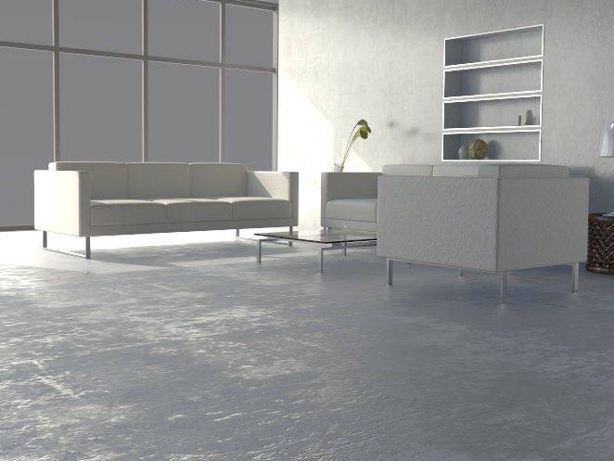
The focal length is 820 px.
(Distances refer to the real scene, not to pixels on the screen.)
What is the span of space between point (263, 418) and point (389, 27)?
5532mm

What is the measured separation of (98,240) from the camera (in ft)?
22.5

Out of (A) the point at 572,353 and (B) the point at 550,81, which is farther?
(B) the point at 550,81

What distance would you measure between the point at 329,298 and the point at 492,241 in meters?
0.82

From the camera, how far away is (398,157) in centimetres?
707

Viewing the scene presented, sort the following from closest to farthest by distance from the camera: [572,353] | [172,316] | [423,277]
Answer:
[572,353], [172,316], [423,277]

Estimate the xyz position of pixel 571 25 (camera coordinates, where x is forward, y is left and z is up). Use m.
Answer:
(5.73, -1.84, 1.43)

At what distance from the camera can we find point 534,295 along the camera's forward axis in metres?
4.16

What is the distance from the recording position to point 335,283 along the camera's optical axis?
4515mm

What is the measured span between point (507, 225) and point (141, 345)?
184 cm

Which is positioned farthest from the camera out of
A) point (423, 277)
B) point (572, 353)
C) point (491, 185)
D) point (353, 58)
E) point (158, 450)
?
point (353, 58)

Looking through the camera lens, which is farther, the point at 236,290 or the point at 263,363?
the point at 236,290

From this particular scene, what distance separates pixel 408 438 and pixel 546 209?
7.72 feet

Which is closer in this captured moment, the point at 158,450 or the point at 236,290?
the point at 158,450

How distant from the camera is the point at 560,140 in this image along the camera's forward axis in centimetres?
584

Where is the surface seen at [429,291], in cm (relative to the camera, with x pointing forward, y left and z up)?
(425, -63, -31)

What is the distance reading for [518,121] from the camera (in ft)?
20.4

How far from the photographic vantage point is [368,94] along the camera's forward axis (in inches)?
288

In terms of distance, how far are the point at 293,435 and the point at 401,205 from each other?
2.45 meters

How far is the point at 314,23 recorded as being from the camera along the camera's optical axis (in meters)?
7.85

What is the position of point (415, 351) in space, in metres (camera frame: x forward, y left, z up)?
(2.88, -0.38, -0.42)

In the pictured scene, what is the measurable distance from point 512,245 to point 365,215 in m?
2.37

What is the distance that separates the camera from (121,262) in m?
5.34
